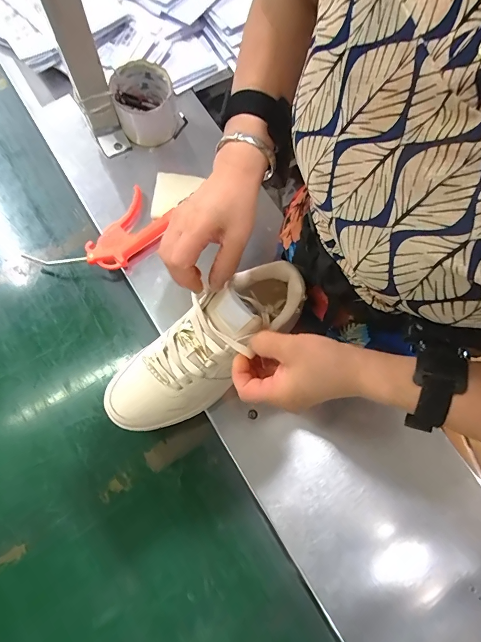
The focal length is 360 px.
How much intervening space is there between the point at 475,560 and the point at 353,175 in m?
0.455

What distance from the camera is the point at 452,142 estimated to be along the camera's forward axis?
17.4 cm

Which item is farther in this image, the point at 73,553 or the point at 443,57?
the point at 73,553

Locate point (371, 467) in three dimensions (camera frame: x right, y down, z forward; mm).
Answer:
(158, 176, 437)

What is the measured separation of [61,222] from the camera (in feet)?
1.711

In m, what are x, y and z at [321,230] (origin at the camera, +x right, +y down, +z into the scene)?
(0.077, -0.086, 0.344)

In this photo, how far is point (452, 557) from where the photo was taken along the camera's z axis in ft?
1.358

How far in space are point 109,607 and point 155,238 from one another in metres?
0.440

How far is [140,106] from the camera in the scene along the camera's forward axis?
1.653 ft

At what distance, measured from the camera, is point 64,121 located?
555 millimetres

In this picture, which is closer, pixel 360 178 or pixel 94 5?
pixel 360 178

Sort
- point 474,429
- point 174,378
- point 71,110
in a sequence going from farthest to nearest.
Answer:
point 71,110
point 174,378
point 474,429

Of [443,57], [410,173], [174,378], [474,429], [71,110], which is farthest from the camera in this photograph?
[71,110]

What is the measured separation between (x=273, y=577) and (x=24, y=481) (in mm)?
313

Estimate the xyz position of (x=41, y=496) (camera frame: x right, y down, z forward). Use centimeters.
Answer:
(-23.6, 20.8, 42.9)

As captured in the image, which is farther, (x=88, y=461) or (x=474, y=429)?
(x=88, y=461)

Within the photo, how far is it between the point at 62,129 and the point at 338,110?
0.494 meters

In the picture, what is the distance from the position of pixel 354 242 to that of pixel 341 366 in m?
0.109

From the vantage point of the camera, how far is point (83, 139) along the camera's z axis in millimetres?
549

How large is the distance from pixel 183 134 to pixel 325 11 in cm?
38.0

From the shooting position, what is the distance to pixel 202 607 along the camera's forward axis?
0.407 meters

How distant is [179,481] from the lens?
0.441 meters

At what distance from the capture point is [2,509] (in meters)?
0.418
